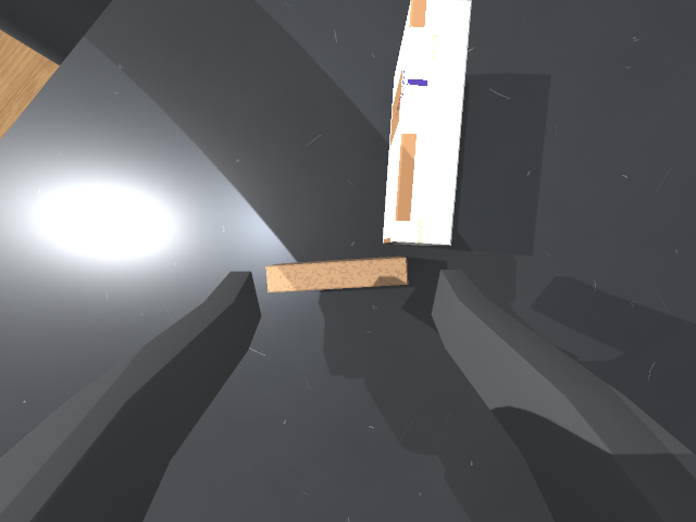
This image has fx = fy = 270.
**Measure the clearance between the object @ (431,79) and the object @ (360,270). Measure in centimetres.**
0.7

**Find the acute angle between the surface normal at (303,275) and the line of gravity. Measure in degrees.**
0

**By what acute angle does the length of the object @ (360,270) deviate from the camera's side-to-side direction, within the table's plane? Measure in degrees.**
4

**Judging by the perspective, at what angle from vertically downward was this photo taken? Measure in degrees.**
4

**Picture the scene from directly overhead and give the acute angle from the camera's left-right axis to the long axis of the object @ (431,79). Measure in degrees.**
86

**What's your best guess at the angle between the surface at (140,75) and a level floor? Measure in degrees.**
0

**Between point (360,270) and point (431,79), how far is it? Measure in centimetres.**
9.0

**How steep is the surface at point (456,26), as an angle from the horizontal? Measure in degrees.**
0

